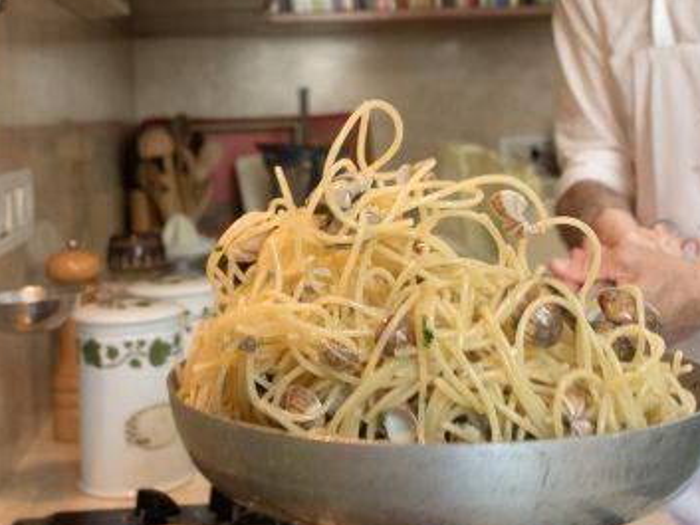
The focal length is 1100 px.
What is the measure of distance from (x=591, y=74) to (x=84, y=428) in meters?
0.82

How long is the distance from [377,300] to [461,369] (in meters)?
0.09

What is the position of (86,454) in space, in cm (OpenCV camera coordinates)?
(-26, 19, 112)

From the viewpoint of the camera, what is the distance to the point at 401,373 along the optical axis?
584mm

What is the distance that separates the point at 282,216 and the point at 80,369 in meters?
0.49

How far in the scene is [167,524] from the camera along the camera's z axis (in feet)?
3.11

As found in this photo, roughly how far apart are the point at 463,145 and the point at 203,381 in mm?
1741

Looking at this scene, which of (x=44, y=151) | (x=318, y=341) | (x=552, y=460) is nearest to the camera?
(x=552, y=460)

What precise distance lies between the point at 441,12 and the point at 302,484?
1.87 m

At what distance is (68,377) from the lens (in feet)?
4.40

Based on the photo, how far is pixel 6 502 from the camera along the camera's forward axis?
1098 millimetres

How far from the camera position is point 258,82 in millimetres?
2560

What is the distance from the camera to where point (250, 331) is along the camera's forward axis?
24.2 inches

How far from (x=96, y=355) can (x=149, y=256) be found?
0.26 m

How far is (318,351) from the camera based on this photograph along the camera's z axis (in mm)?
606

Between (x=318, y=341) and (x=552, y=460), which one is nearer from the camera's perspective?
(x=552, y=460)

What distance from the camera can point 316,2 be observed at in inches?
89.5

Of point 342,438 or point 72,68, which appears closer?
point 342,438

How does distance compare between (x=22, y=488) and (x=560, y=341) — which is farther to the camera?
(x=22, y=488)

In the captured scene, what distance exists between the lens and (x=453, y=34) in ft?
8.37

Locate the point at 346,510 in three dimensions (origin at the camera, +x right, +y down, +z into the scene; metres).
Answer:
(0.00, 0.11, 0.51)

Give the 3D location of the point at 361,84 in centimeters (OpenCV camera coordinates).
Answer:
(3, -43, 258)

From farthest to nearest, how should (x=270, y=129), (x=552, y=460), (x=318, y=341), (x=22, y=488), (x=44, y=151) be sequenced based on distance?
(x=270, y=129) > (x=44, y=151) > (x=22, y=488) > (x=318, y=341) > (x=552, y=460)
